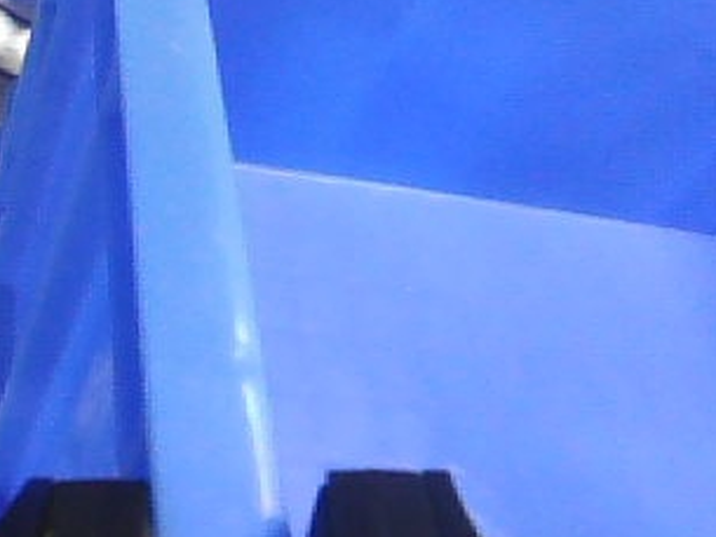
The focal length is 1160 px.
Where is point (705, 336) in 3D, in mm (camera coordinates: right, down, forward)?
(118, 23, 419)

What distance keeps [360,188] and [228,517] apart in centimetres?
27.8

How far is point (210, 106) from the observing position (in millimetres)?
144

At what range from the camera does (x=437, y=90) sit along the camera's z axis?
35.7cm

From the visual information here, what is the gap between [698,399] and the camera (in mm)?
407

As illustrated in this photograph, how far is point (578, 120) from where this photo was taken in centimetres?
37.8

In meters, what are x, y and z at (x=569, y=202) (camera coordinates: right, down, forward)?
(0.071, -0.023, 0.407)

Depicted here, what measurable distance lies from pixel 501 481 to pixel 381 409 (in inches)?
1.72

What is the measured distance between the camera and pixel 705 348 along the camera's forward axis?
417 millimetres

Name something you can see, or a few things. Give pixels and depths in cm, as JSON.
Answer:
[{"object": "blue bin", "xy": [548, 52], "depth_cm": 35.3}]

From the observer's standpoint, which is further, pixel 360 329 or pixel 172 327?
pixel 360 329

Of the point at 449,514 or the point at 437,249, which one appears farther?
the point at 437,249

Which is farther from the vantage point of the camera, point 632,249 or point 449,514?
point 632,249

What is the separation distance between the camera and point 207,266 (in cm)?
12.3

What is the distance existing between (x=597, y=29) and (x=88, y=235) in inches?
8.55

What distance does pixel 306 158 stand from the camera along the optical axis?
39.0 cm

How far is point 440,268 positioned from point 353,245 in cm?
3.0

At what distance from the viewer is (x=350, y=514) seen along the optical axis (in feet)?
0.330
